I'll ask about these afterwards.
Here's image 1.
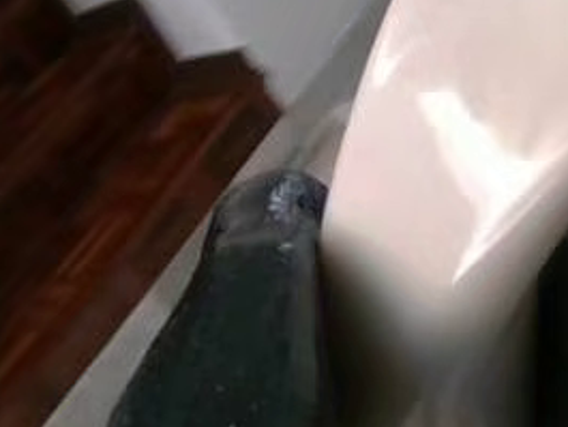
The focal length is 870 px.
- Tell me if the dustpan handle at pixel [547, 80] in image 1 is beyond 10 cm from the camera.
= No
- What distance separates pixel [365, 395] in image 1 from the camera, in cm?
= 7.4
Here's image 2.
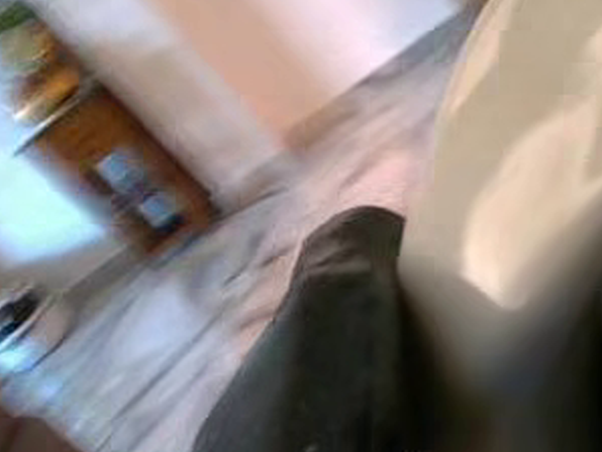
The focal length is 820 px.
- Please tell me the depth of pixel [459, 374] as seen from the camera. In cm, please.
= 7.2
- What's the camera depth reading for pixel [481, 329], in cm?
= 7.0
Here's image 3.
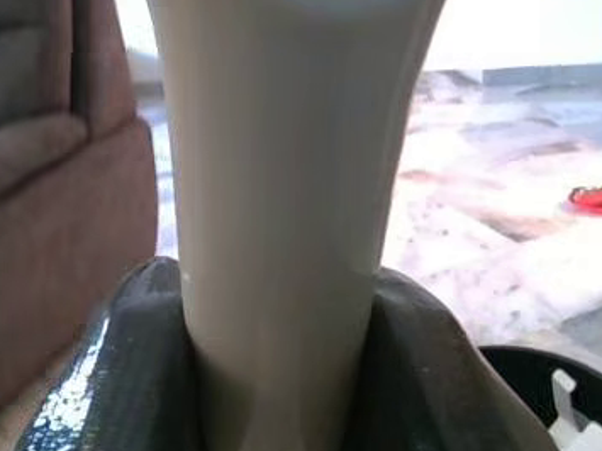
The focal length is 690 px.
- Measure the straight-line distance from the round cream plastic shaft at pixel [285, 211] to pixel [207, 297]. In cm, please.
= 1.6
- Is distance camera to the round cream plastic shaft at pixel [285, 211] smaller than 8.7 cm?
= Yes
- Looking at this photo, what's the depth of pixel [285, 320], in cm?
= 7.0
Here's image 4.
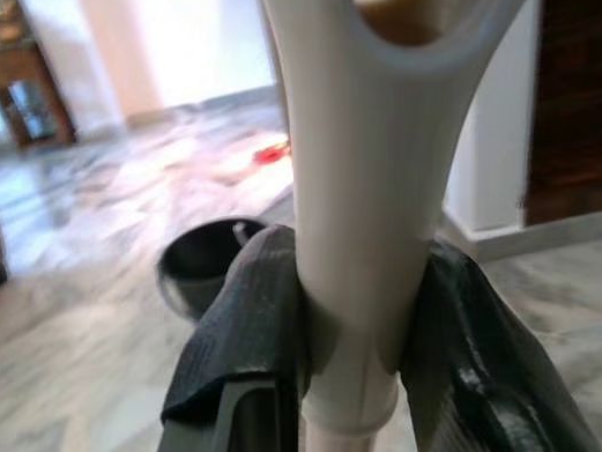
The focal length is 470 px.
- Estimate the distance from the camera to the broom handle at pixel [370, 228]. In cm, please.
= 6.4
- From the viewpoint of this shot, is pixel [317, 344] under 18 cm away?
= Yes
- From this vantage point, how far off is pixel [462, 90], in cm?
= 6.2
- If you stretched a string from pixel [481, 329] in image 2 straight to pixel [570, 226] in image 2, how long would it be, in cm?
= 1.3
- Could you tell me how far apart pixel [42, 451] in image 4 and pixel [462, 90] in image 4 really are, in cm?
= 124.6
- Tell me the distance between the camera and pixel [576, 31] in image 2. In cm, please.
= 7.1
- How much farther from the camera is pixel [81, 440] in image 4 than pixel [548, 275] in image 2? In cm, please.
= 97.8
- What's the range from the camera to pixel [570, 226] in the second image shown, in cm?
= 6.3
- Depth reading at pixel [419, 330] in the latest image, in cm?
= 7.6
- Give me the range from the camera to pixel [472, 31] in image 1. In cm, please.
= 6.9
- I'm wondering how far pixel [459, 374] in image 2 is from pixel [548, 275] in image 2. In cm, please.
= 1.4
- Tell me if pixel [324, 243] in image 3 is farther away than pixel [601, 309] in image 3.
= No
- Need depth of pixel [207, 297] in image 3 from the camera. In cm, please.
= 7.3
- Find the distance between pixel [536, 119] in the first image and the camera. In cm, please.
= 6.1
